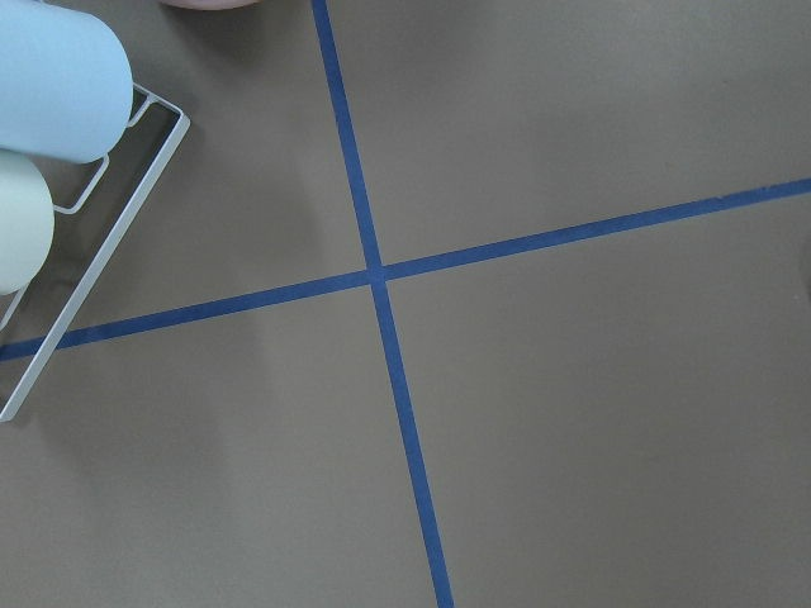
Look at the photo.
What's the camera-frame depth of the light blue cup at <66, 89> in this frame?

10.5 inches.

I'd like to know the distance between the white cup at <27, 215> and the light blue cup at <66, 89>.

2.4 inches.

